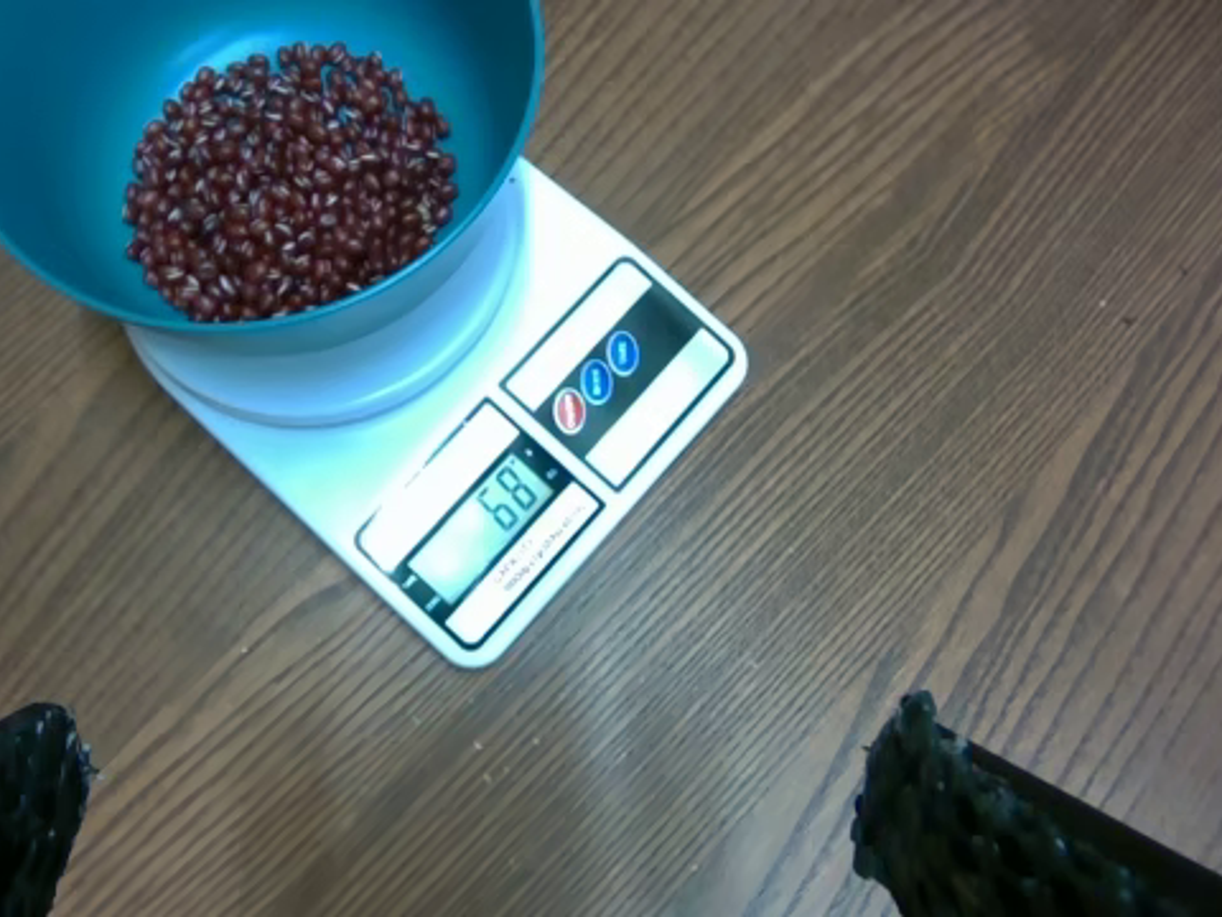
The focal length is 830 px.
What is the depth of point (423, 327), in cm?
26.9
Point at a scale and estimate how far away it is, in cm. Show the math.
Position in the image: (464, 441)
Endpoints: (296, 512), (587, 208)
Apparent size = √((587 - 296)² + (512 - 208)²) = 421 px
Real size ≈ 15.0 cm
Depth = focal length · real size / apparent size = 830 · 15.0 / 421 = 29.6 cm
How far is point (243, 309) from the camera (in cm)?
26.3
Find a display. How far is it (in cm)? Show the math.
Position in the image: (510, 497)
Endpoints: (430, 584), (531, 473)
Apparent size = √((531 - 430)² + (584 - 473)²) = 150 px
Real size ≈ 5.0 cm
Depth = focal length · real size / apparent size = 830 · 5.0 / 150 = 27.7 cm
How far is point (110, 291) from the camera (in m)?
0.25
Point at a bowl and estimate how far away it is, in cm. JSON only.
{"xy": [67, 67], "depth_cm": 26.5}
